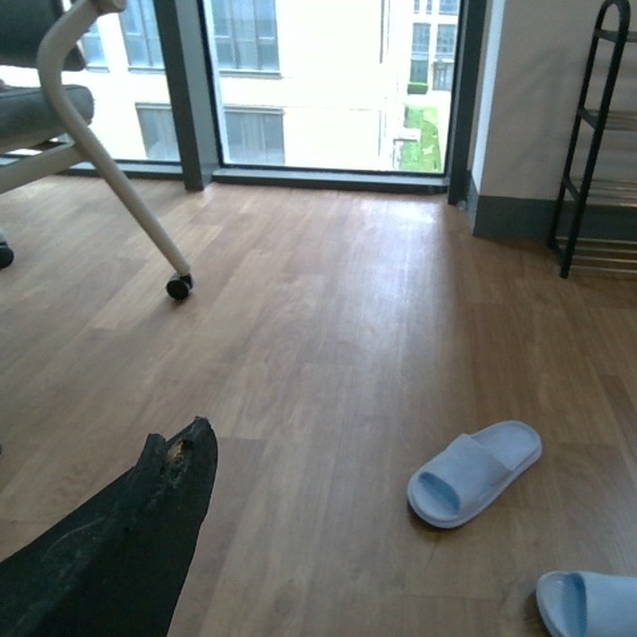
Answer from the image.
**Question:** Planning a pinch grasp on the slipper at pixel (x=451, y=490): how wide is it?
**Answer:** 97 millimeters

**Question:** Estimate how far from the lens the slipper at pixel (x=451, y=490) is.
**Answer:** 692 millimeters

